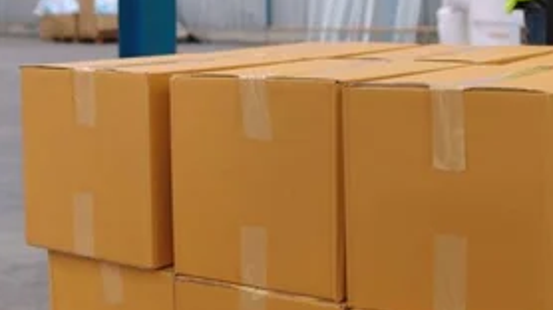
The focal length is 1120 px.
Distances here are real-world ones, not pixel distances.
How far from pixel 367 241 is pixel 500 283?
8.1 inches

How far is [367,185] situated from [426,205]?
0.10 meters

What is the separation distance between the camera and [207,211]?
1707 mm

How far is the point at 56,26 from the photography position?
18.4 metres

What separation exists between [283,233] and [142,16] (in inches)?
108

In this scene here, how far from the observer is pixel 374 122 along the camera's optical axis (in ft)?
4.95

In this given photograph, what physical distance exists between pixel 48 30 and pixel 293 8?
4581mm

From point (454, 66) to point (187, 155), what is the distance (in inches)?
17.8

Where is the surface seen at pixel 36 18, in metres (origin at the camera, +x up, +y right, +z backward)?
(2.47, -4.32, -20.58)

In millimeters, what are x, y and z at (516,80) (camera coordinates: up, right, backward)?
(99, 321, -1484)

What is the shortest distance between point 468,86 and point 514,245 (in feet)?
0.69

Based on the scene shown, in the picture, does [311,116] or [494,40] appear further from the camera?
[494,40]

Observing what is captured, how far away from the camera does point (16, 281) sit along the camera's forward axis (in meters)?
4.03

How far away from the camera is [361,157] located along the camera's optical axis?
153cm

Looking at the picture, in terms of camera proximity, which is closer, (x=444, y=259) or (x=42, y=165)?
(x=444, y=259)

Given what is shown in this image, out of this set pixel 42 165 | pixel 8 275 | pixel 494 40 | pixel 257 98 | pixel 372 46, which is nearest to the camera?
pixel 257 98

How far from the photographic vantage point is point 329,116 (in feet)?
5.08

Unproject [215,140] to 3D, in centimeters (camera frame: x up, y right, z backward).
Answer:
(2, -9, -168)

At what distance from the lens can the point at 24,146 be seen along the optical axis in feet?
6.53

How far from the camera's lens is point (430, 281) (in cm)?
149

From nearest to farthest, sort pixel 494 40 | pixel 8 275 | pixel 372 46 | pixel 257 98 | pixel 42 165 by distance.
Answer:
pixel 257 98, pixel 42 165, pixel 372 46, pixel 8 275, pixel 494 40

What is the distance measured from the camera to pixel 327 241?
1.58 meters
